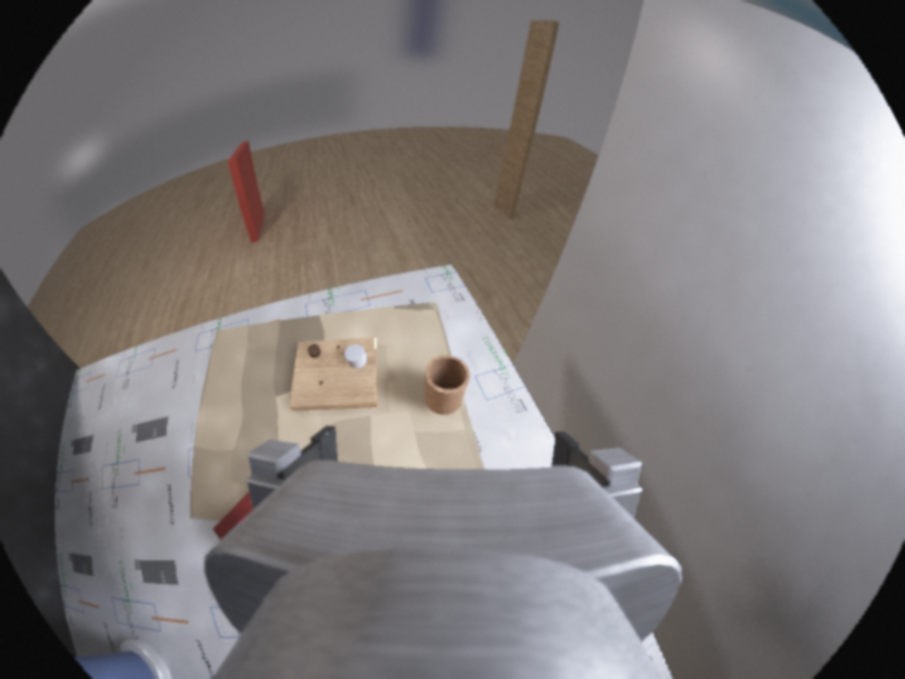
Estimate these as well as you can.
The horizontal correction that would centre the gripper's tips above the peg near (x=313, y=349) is 24 cm.
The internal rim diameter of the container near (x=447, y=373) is 4 cm.
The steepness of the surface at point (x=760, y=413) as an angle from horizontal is 90 deg.
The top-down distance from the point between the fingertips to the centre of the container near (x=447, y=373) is 13 cm.
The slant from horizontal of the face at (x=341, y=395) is 0 deg.
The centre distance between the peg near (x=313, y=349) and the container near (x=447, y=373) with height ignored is 18 cm.
